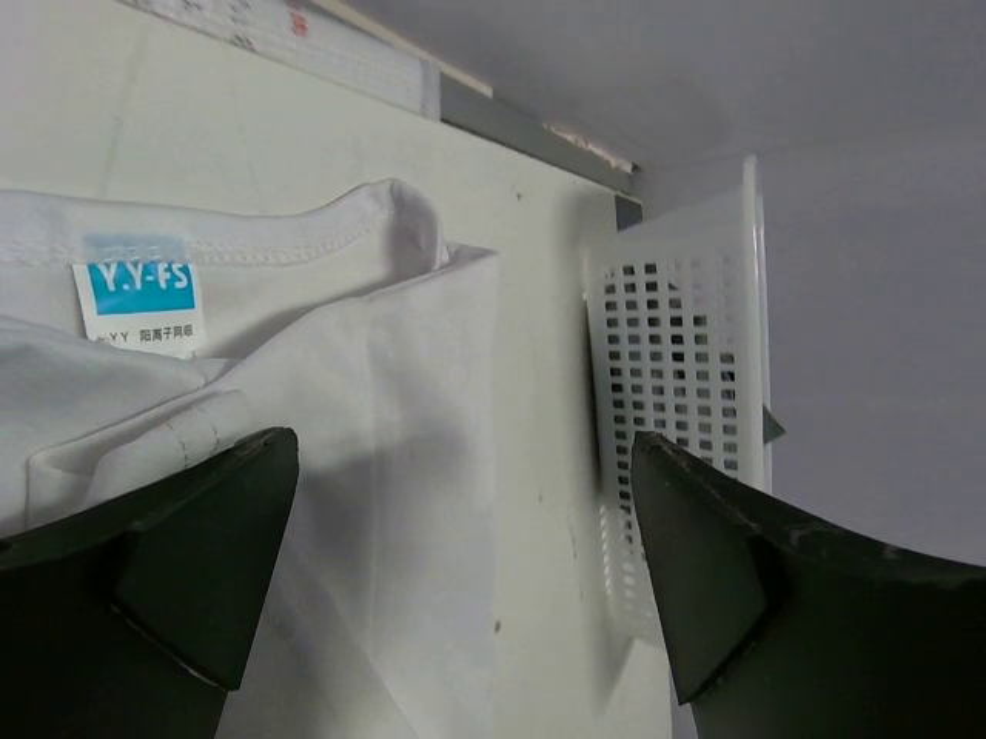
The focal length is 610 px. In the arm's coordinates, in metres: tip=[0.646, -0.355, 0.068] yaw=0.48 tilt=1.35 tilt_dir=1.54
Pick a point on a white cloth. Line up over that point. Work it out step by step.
White cloth: at (350, 319)
Going straight down, the gripper lands at: (346, 444)
Offset right in the image ≈ -0.007 m
Offset up in the image ≈ 0.032 m
Image right, in the arm's axes = (cos(yaw), sin(yaw)) = (cos(0.48), sin(0.48)) = (0.887, 0.462)
Image up, in the arm's axes = (-sin(yaw), cos(yaw)) = (-0.462, 0.887)
Move = offset right · image right + offset up · image up = -0.007 · (0.887, 0.462) + 0.032 · (-0.462, 0.887) = (-0.021, 0.025) m
Goal = tip + move = (0.646, -0.355) + (-0.021, 0.025) = (0.625, -0.330) m
Length of the move = √((-0.021)² + 0.025²) = 0.033 m
Lined up already (within 0.02 m)? 0.033 ≥ 0.02, so no
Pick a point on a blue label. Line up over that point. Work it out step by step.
Blue label: at (128, 288)
Going straight down, the gripper lands at: (346, 444)
Offset right in the image ≈ -0.060 m
Offset up in the image ≈ 0.029 m
Image right, in the arm's axes = (cos(yaw), sin(yaw)) = (cos(0.48), sin(0.48)) = (0.887, 0.462)
Image up, in the arm's axes = (-sin(yaw), cos(yaw)) = (-0.462, 0.887)
Move = offset right · image right + offset up · image up = -0.060 · (0.887, 0.462) + 0.029 · (-0.462, 0.887) = (-0.067, -0.002) m
Goal = tip + move = (0.646, -0.355) + (-0.067, -0.002) = (0.579, -0.357) m
Length of the move = √((-0.067)² + (-0.002)²) = 0.067 m
Lined up already (within 0.02 m)? 0.067 ≥ 0.02, so no
